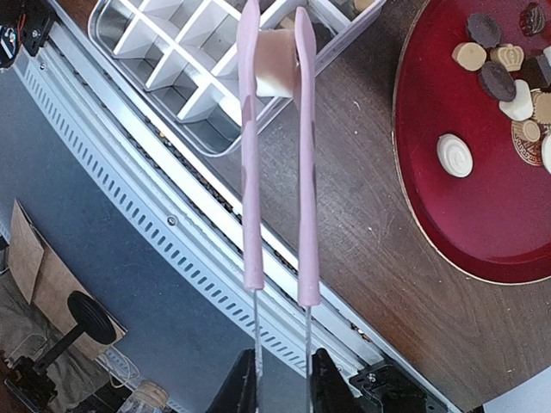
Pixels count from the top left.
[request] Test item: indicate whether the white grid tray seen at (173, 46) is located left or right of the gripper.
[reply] left
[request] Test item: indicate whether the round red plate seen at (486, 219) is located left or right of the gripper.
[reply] right
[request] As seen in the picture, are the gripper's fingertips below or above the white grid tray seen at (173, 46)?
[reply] below
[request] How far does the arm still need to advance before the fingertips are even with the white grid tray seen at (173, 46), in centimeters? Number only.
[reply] 15.3
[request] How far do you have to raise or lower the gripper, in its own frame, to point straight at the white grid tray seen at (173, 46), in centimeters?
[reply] up: 11.9
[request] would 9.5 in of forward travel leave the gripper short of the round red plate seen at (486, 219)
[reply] no
